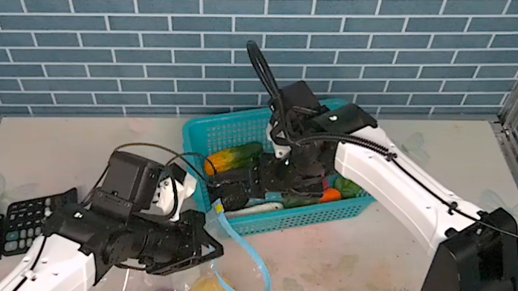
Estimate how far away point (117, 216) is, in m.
0.635
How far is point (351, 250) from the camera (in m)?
1.043
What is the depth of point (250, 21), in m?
1.071
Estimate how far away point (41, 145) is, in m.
1.195
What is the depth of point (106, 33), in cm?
109.5
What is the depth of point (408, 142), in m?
1.201
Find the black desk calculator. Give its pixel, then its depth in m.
(21, 215), 1.048 m
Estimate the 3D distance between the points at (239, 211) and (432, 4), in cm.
54.3
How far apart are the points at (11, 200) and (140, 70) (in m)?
0.377
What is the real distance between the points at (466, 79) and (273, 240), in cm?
57.0
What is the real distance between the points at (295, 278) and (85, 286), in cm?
50.1
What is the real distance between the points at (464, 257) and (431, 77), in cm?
73.4
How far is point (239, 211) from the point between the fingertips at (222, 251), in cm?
22.8
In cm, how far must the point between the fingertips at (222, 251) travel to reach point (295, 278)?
23.8
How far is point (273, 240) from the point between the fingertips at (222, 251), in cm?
24.1
